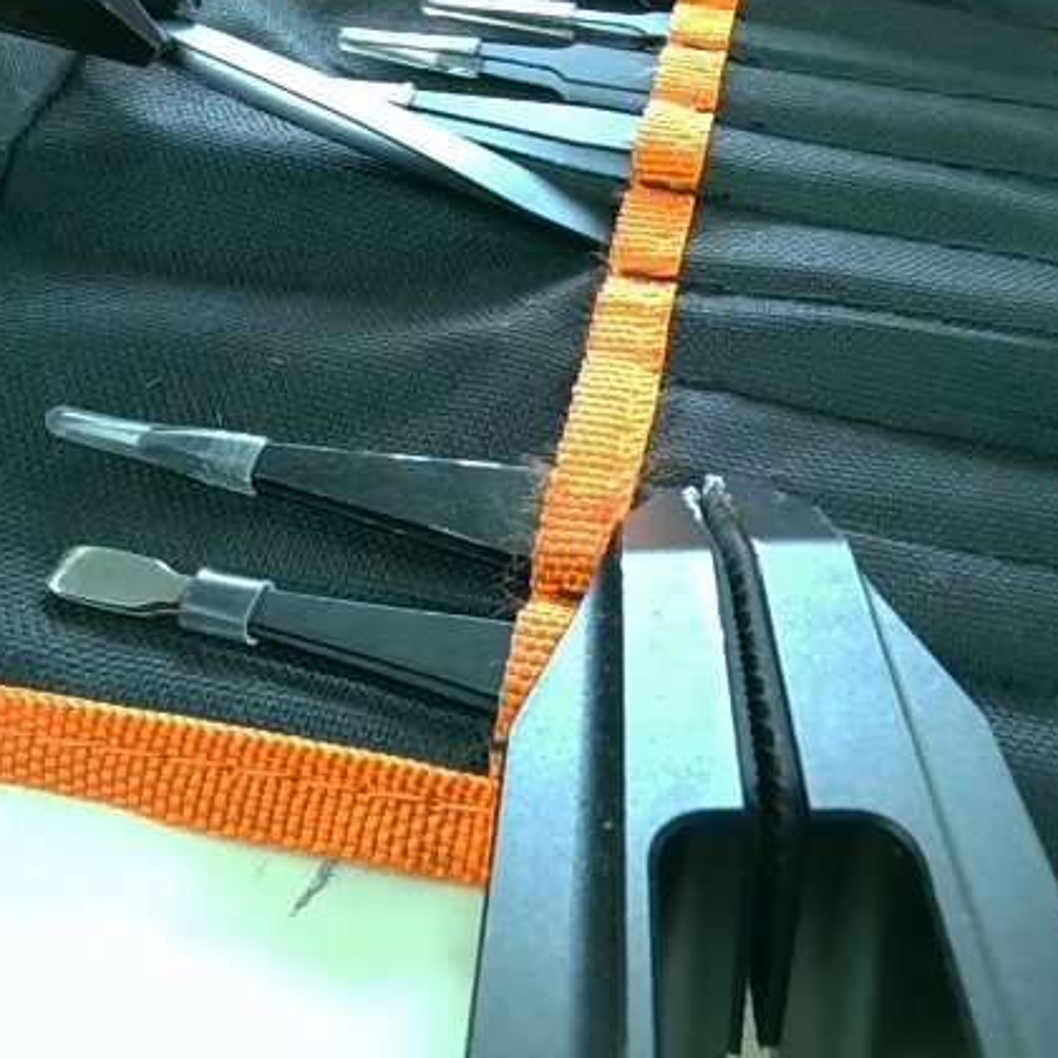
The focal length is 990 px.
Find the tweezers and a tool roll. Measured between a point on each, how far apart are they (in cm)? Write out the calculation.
Tweezers: pixel (605, 76), depth ≈ 14.8 cm
Tool roll: pixel (875, 295), depth ≈ 12.4 cm
Difference across the image ≈ 5.0 cm
Depth difference = 14.8 − 12.4 = 2.4 cm
Straight-line distance = √(difference across the image² + depth difference²) = √(5.0² + 2.4²) = 5.5 cm
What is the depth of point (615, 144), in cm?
13.8
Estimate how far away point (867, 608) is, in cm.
7.3
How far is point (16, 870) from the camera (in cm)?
8.7
